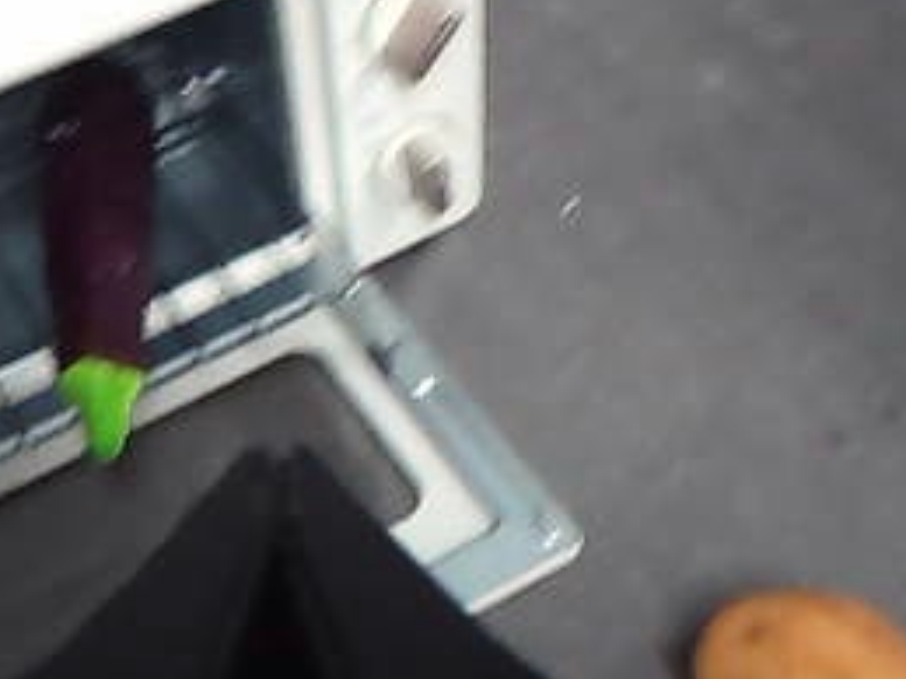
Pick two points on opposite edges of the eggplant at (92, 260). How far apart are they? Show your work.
Real size ≈ 3.7 cm
Edge pixels: (47, 260), (152, 260)
Size in the image = 152 - 47 = 105 px
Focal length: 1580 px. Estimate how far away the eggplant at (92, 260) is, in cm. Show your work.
Distance = focal length * real size / size in the image = 1580 * 3.7 / 105 = 55.7 cm
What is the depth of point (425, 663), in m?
0.092
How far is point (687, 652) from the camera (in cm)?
55.8
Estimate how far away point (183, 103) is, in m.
0.677
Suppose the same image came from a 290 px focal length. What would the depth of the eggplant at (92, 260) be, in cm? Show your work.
Distance = focal length * real size / size in the image = 290 * 3.7 / 105 = 10.2 cm
